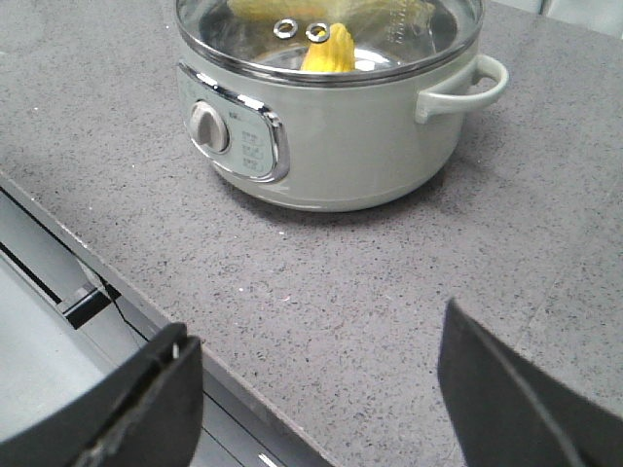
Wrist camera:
> If one sentence says the knob is not left of centre and another says the knob is not right of centre, which sentence is wrong, the first or the second?
the first
> Which should a helper touch first if told to work through the objects from right to left in this photo, the corn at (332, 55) or the knob?
the corn
